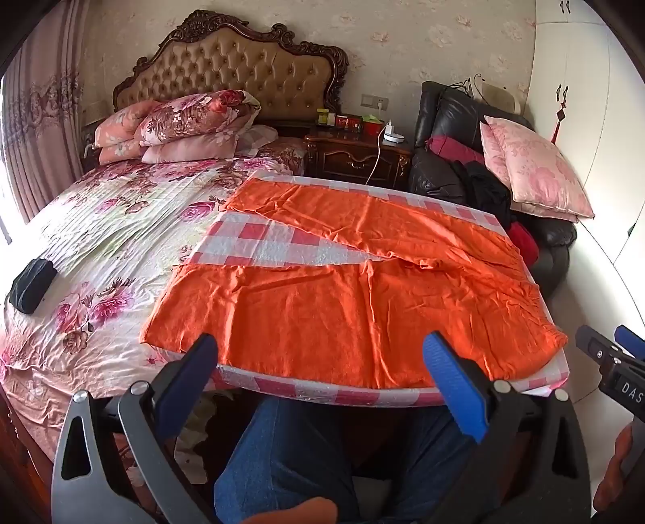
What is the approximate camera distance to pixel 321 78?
122.1 cm

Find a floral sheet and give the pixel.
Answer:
(101, 226)

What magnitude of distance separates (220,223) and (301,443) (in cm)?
47.1

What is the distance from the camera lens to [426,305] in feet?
1.300

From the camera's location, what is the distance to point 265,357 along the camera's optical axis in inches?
12.60

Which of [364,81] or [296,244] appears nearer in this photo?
[296,244]

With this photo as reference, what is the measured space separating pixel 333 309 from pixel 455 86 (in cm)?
155.8

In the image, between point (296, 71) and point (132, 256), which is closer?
point (132, 256)

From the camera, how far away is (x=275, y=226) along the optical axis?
530mm

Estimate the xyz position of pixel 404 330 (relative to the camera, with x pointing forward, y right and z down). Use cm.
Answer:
(36.1, 12.9, 10.0)

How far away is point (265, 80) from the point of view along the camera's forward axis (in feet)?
4.141

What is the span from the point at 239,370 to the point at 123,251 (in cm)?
64.0

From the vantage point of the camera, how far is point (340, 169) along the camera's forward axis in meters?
1.254

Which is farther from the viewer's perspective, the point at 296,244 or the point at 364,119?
the point at 364,119

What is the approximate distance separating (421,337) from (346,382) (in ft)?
0.461

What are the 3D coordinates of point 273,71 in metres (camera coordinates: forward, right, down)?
(1.214, -0.306, -1.248)

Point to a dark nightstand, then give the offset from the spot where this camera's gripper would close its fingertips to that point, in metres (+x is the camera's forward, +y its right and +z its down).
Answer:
(359, 157), offset (1.068, 0.199, -0.598)

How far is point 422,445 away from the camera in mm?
316

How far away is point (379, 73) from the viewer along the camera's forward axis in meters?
1.197

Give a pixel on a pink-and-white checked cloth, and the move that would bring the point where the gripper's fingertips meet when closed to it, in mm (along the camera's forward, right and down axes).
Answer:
[266,242], offset (360, -109, -82)
